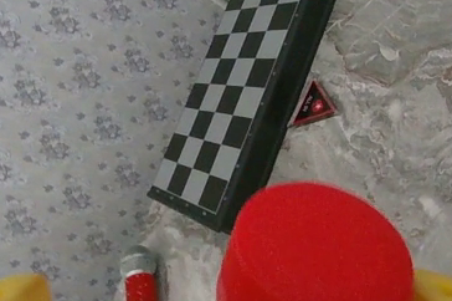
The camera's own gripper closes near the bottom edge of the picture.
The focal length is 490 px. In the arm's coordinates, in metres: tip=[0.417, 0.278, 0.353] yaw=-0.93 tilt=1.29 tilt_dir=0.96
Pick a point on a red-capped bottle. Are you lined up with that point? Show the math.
Red-capped bottle: pixel (314, 285)
Going straight down, the gripper lands: below the picture
Gap right in the picture: about 0.024 m
Gap up in the picture: about -0.006 m, after correcting for the viewing angle (in raw pixels, the point is above the landing spot)
Picture right, in the arm's axes = (cos(yaw), sin(yaw)) = (cos(-0.93), sin(-0.93)) = (0.598, -0.802)
Picture up, in the arm's axes = (-sin(yaw), cos(yaw)) = (0.802, 0.598)
Move = gap right * picture right + gap up * picture up = 0.024 * (0.598, -0.802) + (-0.006) * (0.802, 0.598) = (0.010, -0.023) m
Goal = tip + move = (0.417, 0.278) + (0.010, -0.023) = (0.427, 0.255) m
Distance to move = sqrt(0.010^2 + (-0.023)^2) = 0.025 m
Lined up (within 0.02 m)? 0.025 >= 0.02, so no
